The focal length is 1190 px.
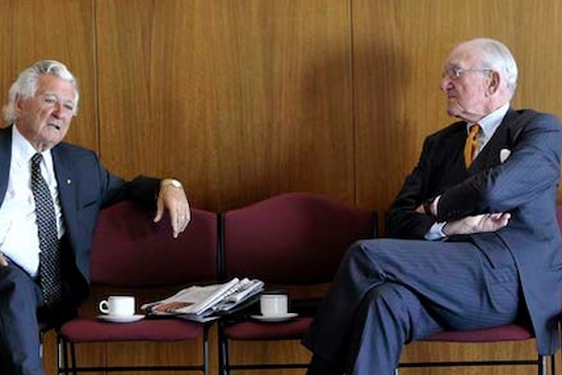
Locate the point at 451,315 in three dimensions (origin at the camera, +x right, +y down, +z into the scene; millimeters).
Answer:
(582, 436, 4075)

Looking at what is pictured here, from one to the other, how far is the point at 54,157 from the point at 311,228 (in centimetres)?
105

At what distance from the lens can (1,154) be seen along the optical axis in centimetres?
451

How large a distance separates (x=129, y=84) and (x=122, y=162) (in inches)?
13.2

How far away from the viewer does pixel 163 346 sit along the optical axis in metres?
5.11

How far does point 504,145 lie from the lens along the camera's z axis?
440cm

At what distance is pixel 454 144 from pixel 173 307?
124 centimetres

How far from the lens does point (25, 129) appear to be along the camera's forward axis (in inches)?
179

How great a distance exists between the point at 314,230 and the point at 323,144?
473mm

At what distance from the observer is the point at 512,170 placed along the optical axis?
415 centimetres

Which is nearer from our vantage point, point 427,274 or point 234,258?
point 427,274

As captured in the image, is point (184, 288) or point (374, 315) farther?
point (184, 288)

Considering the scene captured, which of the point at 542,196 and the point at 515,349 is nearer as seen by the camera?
the point at 542,196

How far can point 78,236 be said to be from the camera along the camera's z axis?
4.58 meters

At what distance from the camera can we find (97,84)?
510 cm

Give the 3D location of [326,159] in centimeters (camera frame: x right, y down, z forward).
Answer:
(19, -12, 507)

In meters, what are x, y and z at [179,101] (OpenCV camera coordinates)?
(-0.44, -0.37, 5.09)

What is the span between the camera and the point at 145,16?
508 centimetres

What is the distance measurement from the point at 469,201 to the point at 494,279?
0.28m

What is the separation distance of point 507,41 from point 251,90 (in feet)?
3.61

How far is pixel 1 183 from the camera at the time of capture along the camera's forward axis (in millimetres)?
4475
